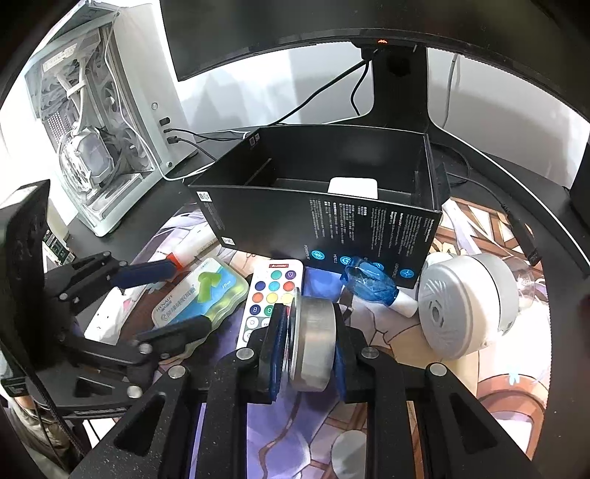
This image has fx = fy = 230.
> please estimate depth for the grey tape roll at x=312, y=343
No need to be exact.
That's 9 cm.
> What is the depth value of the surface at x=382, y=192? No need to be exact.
22 cm or so.
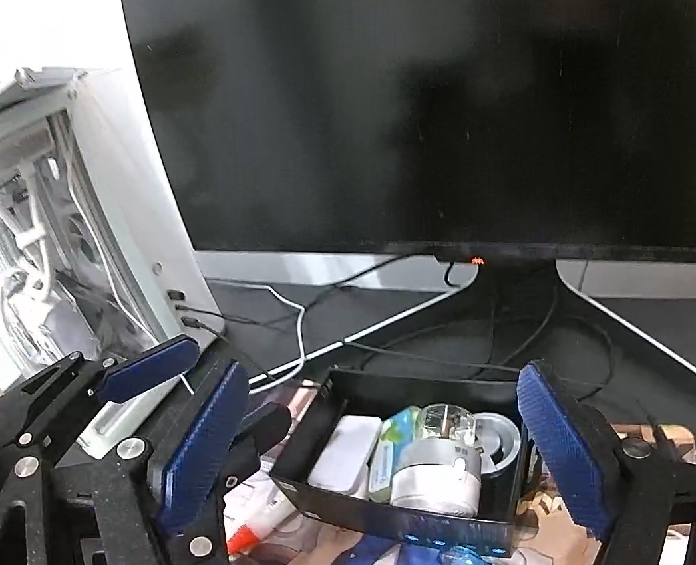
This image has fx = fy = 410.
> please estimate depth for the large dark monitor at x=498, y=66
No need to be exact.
That's 20 cm.
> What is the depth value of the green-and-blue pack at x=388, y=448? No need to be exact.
32 cm or so.
